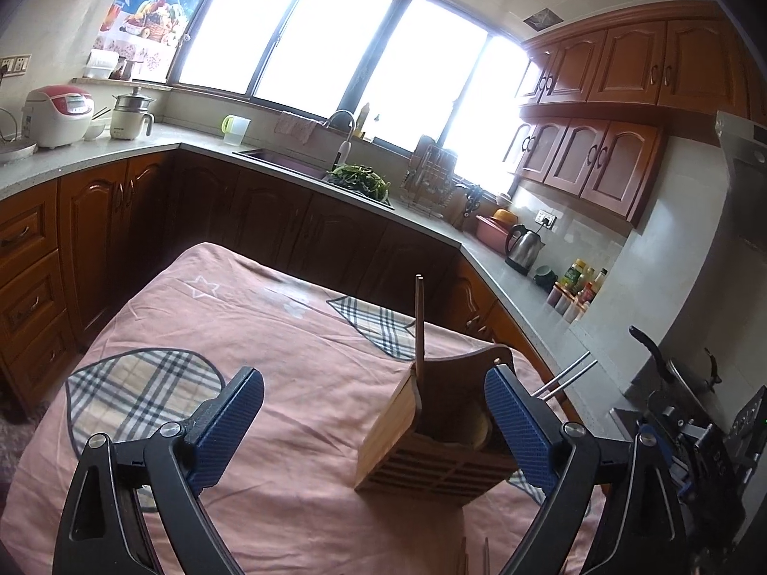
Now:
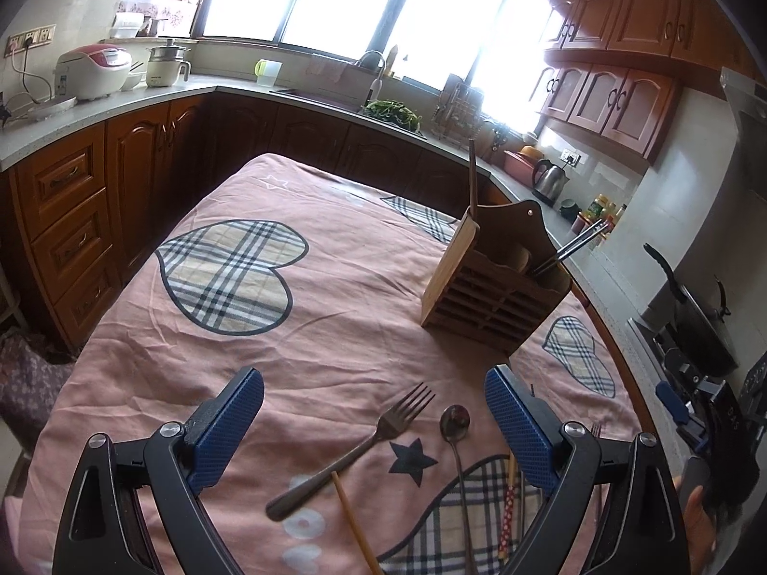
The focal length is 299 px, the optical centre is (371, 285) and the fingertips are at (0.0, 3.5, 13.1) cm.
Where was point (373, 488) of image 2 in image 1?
out of view
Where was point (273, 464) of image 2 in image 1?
out of view
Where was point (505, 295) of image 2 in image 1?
[455, 468]
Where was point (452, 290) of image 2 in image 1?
[387, 466]
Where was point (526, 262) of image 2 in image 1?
[484, 436]
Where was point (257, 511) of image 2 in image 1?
out of view
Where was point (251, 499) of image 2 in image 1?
out of view
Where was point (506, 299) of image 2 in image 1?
[455, 470]
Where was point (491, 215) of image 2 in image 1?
[442, 368]
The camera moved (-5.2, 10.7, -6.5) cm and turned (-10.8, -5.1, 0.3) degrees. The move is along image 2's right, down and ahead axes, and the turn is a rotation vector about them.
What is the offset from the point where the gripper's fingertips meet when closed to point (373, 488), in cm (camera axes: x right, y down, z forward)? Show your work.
Same point in image 1: out of view, so can't triangulate
Depth ~ 18.4 cm
Right of the camera ~ 0.2 cm
Down from the camera ~ 15.0 cm
Offset = (right, down, depth) - fingertips = (0.2, 15.0, 18.4) - (0.0, 3.5, 13.1) = (0.2, 11.5, 5.3) cm
If I closed now, would that point be between the fingertips? no
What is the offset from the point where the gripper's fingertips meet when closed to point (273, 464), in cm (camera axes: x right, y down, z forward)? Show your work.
Same point in image 1: out of view, so can't triangulate
Depth ~ 17.4 cm
Right of the camera ~ -6.8 cm
Down from the camera ~ 12.5 cm
Offset = (right, down, depth) - fingertips = (-6.8, 12.5, 17.4) - (0.0, 3.5, 13.1) = (-6.8, 9.0, 4.3) cm
If I closed now, would that point be between the fingertips? no
